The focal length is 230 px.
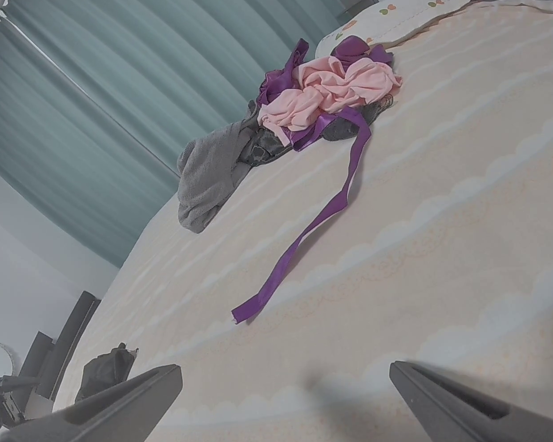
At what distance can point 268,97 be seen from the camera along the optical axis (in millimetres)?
381

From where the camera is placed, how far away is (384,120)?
0.781 ft

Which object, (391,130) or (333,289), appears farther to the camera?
(391,130)

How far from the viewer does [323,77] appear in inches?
12.59

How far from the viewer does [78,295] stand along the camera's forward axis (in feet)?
6.434

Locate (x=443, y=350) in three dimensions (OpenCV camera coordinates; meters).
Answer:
(0.072, 0.052, 0.074)

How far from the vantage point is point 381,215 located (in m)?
0.152

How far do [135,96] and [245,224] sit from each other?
1.684 m

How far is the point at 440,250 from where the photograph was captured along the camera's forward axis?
4.19 inches

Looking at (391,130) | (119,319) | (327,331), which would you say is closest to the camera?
(327,331)

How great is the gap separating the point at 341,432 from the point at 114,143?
2.129 meters

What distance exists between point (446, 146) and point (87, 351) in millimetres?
1031

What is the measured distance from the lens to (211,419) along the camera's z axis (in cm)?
12.3

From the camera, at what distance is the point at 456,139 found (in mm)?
147

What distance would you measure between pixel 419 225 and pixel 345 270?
54 mm

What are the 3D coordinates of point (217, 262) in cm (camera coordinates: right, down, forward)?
(-7.6, 5.2, 28.7)

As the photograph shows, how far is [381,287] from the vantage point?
0.117 m

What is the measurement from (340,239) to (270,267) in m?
0.069

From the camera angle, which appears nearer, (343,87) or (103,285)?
(343,87)

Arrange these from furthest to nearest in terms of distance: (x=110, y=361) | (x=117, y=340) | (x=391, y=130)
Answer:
1. (x=117, y=340)
2. (x=110, y=361)
3. (x=391, y=130)

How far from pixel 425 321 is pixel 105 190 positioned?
242.0 cm

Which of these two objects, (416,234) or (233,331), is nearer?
(416,234)

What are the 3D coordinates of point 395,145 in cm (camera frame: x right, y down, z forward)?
(10.8, -7.2, 19.6)
